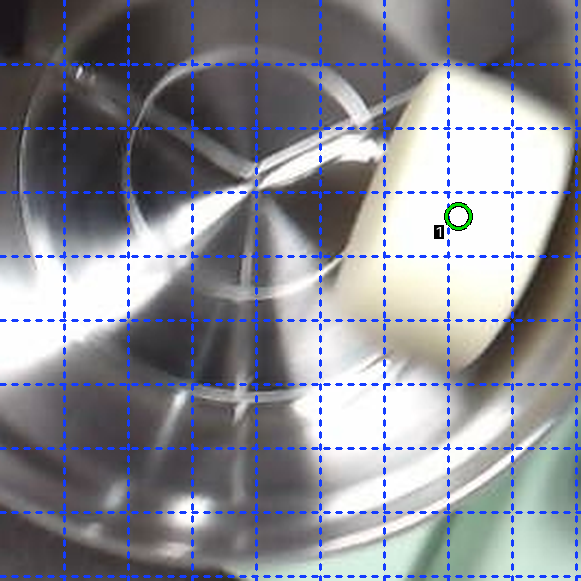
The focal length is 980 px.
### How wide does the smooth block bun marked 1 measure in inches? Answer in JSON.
{"answer_in": 1.5}

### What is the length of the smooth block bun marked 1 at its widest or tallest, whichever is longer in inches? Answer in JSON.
{"answer_in": 2.4}

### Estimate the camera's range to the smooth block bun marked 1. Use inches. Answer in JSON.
{"answer_in": 7.5}

